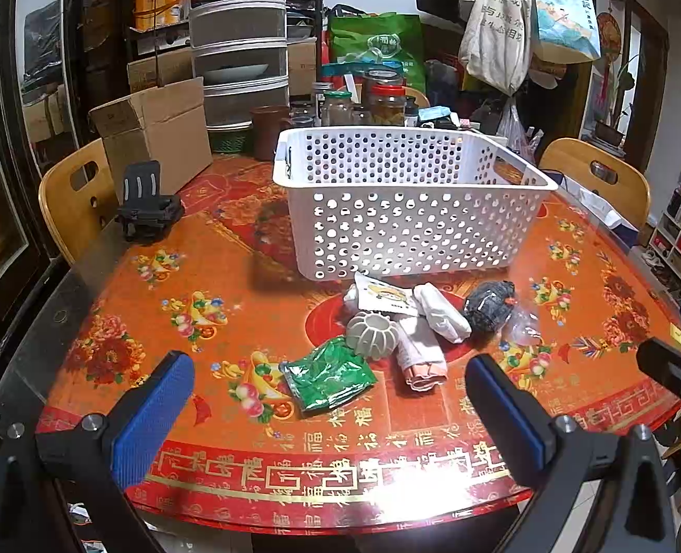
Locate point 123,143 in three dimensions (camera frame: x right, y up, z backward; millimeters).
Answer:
(-357, 215, -404)

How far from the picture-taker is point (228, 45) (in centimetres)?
52.1

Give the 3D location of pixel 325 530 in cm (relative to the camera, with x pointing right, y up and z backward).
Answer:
(-0.8, -16.8, -16.2)

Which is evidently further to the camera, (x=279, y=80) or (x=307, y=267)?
(x=279, y=80)

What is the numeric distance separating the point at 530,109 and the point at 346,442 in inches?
49.39

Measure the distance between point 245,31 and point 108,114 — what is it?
1.166 feet

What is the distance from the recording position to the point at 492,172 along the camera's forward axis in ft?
1.329

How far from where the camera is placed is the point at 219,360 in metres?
0.265

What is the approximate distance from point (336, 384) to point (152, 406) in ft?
0.574

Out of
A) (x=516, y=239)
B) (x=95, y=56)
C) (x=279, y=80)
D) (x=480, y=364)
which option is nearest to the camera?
(x=480, y=364)

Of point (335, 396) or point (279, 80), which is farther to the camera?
point (279, 80)

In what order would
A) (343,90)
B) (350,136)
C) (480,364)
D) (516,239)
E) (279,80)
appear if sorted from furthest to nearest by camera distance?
1. (279,80)
2. (343,90)
3. (350,136)
4. (516,239)
5. (480,364)

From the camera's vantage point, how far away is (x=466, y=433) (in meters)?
0.216

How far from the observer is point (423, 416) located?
0.231 m

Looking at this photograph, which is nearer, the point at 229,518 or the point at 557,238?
the point at 229,518

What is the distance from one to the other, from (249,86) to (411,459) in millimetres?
725

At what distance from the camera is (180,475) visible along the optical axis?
0.180 meters

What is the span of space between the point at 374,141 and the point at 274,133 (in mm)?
276

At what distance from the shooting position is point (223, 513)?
0.537 ft

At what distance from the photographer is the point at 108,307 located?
302 millimetres

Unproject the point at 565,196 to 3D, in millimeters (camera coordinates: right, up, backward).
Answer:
(513, 175, -579)

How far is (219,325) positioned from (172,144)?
37.6cm

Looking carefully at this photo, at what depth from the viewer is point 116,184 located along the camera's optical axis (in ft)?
1.501
